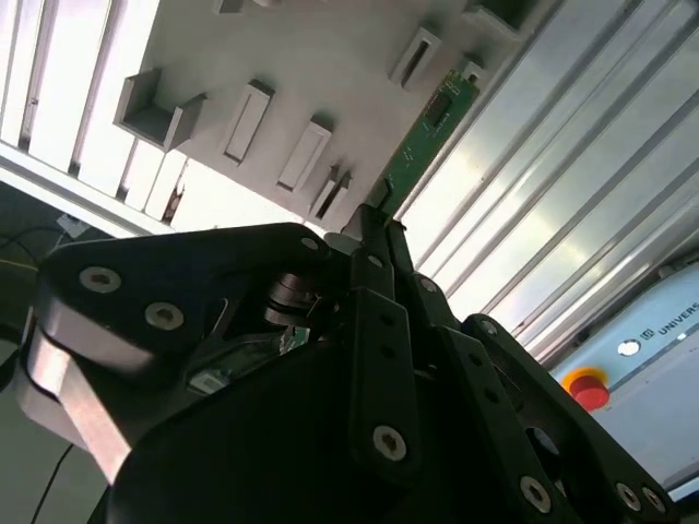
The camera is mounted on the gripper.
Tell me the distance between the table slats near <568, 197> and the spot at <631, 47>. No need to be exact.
0.10 metres.
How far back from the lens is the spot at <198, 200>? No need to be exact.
0.35 metres.
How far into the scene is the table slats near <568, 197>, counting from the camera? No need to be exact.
0.33 metres.
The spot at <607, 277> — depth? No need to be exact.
0.36 metres.
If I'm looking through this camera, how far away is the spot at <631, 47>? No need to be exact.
0.27 metres.
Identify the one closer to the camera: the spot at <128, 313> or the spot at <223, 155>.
The spot at <128, 313>.
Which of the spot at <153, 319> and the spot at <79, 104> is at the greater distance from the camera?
The spot at <79, 104>.
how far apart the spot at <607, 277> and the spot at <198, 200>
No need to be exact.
0.35 metres.
